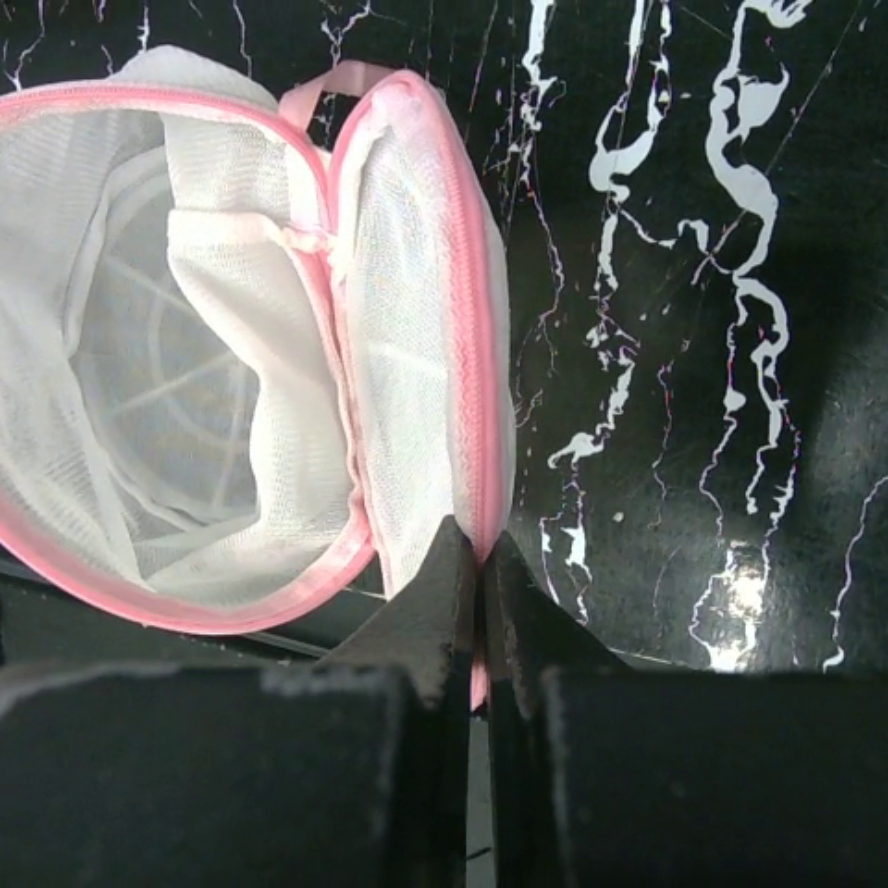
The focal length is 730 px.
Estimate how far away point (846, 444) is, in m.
0.242
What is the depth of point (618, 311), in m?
0.262
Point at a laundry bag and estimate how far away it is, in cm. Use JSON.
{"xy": [295, 333], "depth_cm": 23.0}
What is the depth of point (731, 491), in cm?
25.8
